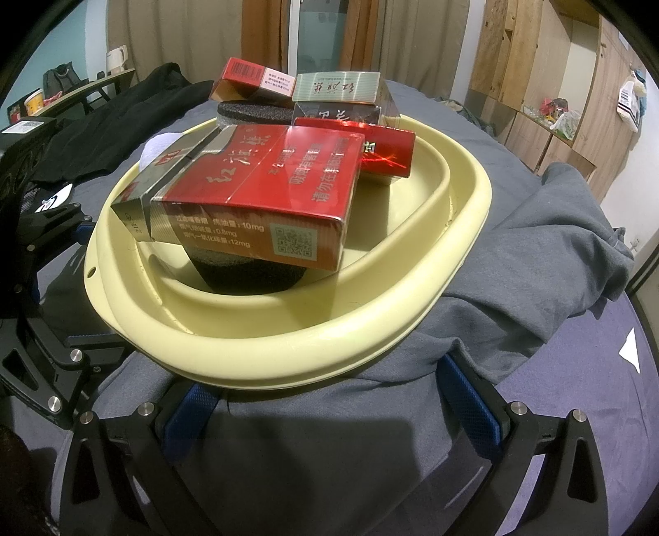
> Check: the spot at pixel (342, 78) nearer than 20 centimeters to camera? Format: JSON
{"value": true}
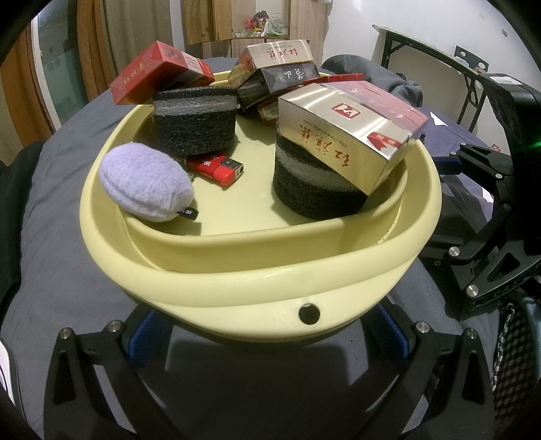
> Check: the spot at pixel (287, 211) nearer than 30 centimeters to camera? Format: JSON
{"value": true}
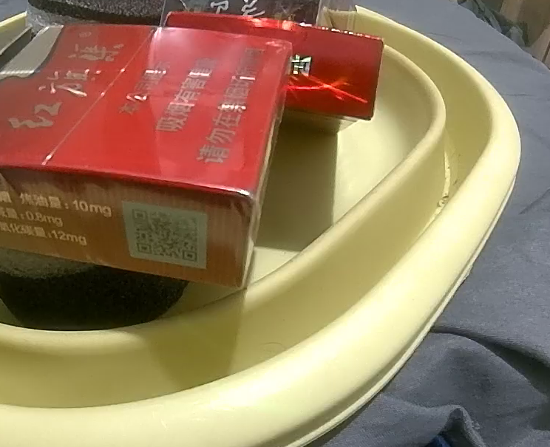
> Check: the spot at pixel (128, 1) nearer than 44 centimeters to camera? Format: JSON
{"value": true}
